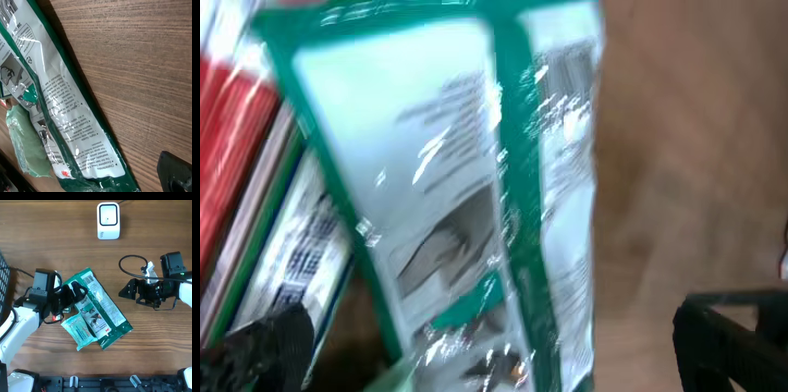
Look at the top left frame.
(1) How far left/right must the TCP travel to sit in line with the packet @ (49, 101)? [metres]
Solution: Left by 0.027 m.
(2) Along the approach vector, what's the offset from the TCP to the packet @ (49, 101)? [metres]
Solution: 0.096 m.
